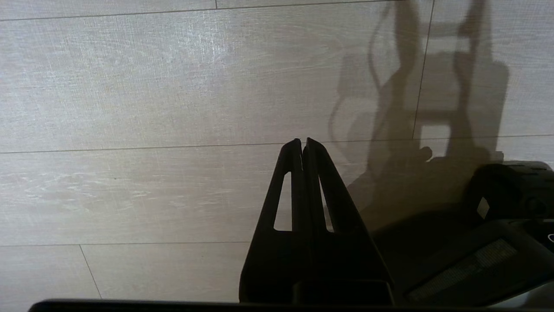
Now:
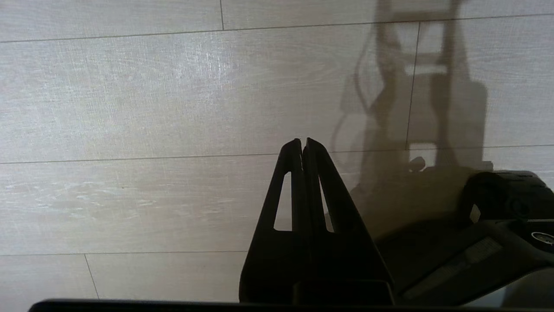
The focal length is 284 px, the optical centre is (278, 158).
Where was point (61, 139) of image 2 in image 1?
[47, 128]
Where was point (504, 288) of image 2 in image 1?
[518, 297]
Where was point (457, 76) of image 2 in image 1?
[472, 60]
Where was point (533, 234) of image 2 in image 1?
[549, 236]
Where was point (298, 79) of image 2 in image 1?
[299, 63]
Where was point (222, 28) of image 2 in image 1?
[215, 7]
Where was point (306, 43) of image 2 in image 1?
[308, 24]
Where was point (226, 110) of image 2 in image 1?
[221, 97]
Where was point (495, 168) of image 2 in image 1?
[505, 158]
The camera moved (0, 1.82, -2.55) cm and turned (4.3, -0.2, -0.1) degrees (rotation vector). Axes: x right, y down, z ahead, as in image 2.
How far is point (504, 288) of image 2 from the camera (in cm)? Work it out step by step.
In image 1: (518, 297)
Lens distortion: small
With the camera's turn undone = (518, 297) rotated by (-4.3, 0.2, 0.1) degrees = (529, 325)
Parallax in y = 325 − 288 = 37 px
Pixels from centre = 325 − 158 = 167 px
Depth = (focal length × move down − pixels from centre × move ahead) ÷ parallax = (284 × 1.82 − 167 × (-2.55)) ÷ 37 = (516.88 − (-425.85)) ÷ 37 = 942.73 ÷ 37 = 25.5 cm
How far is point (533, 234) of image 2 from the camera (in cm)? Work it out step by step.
In image 1: (549, 236)
Lens distortion: small
With the camera's turn undone = (549, 236) rotated by (-4.3, 0.2, 0.1) degrees = (557, 260)
Parallax in y = 260 − 234 = 26 px
Pixels from centre = 260 − 158 = 102 px
Depth = (focal length × move down − pixels from centre × move ahead) ÷ parallax = (284 × 1.82 − 102 × (-2.55)) ÷ 26 = (516.88 − (-260.1)) ÷ 26 = 776.98 ÷ 26 = 29.9 cm
